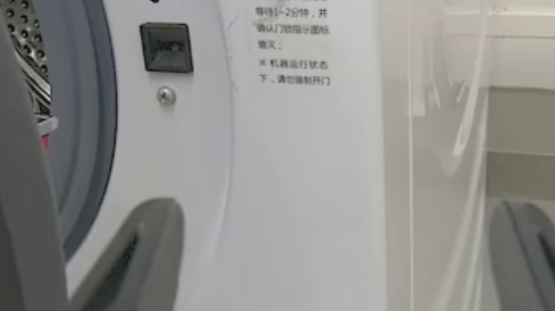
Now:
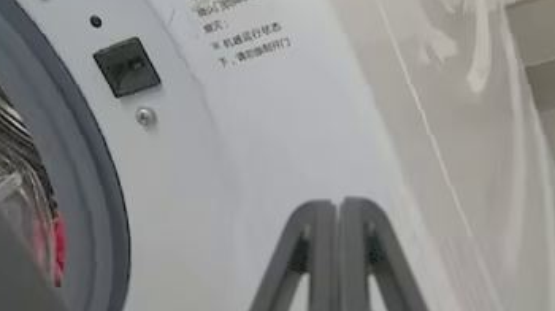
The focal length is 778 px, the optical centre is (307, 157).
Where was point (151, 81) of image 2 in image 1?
[183, 67]
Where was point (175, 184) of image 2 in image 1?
[168, 165]
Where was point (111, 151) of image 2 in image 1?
[119, 114]
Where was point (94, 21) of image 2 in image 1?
out of view
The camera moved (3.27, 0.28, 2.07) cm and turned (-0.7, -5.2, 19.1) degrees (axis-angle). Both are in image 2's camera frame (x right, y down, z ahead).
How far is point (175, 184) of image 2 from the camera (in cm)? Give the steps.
Match in image 1: (168, 165)
Lens distortion: small
Without the rotation = (168, 165) rotated by (0.7, 5.2, -19.1) degrees = (247, 189)
Shift in x = 247 - 175 = 72 px
Pixels from centre = 247 - 307 = -60 px
Depth = (focal length × move right - pixels from centre × move ahead) / shift = (778 × 3.27 - (-60) × 2.07) / 72 = (2544.06 - (-124.2)) / 72 = 2668.26 / 72 = 37.1 cm
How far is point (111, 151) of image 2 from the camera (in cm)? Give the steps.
Match in image 1: (119, 114)
Lens distortion: small
Without the rotation = (119, 114) rotated by (0.7, 5.2, -19.1) degrees = (186, 157)
Shift in x = 186 - 111 = 75 px
Pixels from centre = 186 - 307 = -121 px
Depth = (focal length × move right - pixels from centre × move ahead) / shift = (778 × 3.27 - (-121) × 2.07) / 75 = (2544.06 - (-250.47)) / 75 = 2794.53 / 75 = 37.3 cm
